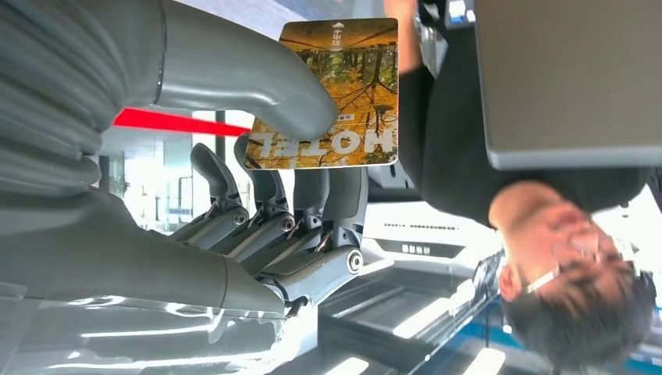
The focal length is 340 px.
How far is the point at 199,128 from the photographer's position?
2.606ft
